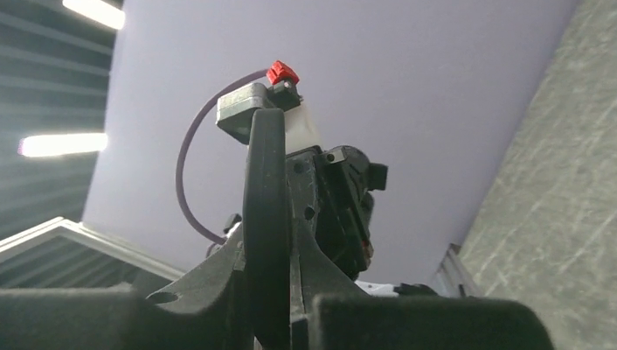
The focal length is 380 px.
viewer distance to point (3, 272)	2.37 m.
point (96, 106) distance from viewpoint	2.70 m.
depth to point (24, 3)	1.88 m.
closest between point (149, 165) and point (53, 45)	Point (149, 165).
